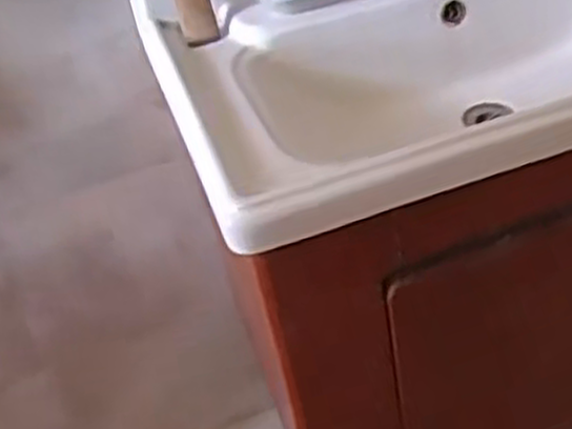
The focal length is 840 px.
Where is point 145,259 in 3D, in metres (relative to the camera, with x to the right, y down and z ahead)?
(-0.195, 0.062, 1.238)

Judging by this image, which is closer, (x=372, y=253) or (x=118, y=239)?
(x=372, y=253)

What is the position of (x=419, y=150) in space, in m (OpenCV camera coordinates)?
(0.120, -0.057, 0.749)

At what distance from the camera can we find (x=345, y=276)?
0.795 metres

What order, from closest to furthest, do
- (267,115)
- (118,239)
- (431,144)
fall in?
(431,144)
(267,115)
(118,239)

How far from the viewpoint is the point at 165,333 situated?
131.7 centimetres

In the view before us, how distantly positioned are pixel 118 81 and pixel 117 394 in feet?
1.675

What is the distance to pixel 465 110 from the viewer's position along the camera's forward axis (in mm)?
1084

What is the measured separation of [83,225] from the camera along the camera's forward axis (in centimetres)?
118.0

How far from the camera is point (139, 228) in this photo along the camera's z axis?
1.215m

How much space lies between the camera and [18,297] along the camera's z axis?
1215 millimetres

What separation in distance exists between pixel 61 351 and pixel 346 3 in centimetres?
65.7

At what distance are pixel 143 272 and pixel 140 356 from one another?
0.154m

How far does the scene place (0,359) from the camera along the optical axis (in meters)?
1.262

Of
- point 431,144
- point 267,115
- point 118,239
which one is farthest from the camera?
point 118,239

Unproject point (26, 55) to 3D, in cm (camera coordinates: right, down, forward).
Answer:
(-30.0, -18.8, 103.3)

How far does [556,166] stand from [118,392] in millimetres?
818

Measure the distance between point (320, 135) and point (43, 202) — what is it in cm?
37.3

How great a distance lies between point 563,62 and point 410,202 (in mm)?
465

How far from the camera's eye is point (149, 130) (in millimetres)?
1163

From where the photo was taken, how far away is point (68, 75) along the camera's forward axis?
106.7 centimetres
